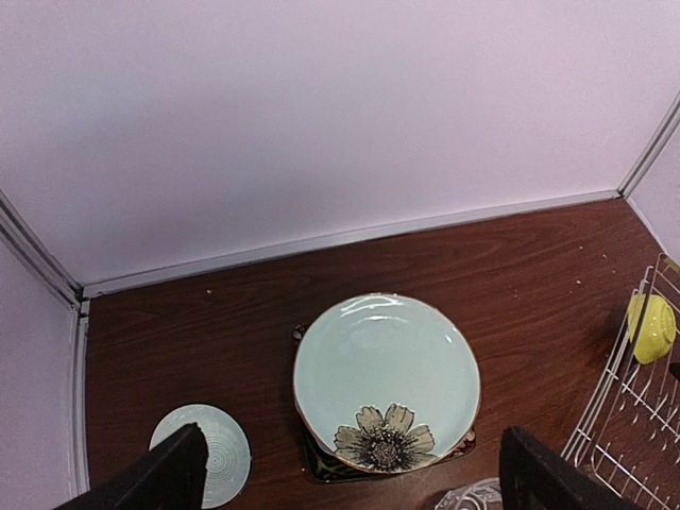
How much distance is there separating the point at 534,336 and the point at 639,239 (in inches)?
16.43

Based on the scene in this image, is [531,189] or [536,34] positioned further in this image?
[531,189]

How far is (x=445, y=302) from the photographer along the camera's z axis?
1.598 feet

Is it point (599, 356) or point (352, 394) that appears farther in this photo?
point (599, 356)

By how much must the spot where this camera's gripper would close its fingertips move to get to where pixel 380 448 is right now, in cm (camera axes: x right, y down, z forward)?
(3.0, 12.7, 22.6)

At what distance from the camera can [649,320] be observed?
384 mm

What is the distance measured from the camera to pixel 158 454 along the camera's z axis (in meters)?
0.07

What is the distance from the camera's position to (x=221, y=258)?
509 millimetres

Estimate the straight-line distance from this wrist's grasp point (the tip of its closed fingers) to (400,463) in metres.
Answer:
0.26

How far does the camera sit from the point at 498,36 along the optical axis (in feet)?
1.13

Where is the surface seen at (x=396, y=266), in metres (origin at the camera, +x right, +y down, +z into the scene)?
(0.069, 0.001, 0.517)

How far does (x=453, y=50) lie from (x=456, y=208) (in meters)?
0.29

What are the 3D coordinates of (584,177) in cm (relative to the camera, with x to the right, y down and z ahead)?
(49.7, -18.5, 62.8)

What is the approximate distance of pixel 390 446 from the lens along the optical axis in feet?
1.05

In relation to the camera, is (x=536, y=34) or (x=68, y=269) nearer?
(x=536, y=34)

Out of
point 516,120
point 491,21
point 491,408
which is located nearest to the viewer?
point 491,21

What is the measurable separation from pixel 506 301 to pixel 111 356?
1.861 ft

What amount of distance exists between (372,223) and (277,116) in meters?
0.25

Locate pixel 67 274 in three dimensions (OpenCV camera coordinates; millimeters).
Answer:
(-436, 14, 435)

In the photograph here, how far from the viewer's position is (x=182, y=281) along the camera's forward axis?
0.48 metres

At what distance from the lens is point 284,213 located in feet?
1.60

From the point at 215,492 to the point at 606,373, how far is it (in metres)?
0.54

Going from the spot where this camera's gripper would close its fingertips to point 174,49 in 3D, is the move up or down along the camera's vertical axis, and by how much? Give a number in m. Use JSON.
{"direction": "up", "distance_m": 0.258}

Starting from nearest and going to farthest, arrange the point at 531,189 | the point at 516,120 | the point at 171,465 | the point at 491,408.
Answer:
the point at 171,465 → the point at 491,408 → the point at 516,120 → the point at 531,189

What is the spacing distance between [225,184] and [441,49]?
30.6 centimetres

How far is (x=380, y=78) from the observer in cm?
36.4

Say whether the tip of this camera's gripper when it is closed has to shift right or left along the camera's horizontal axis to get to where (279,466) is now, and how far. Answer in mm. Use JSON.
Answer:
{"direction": "left", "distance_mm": 78}
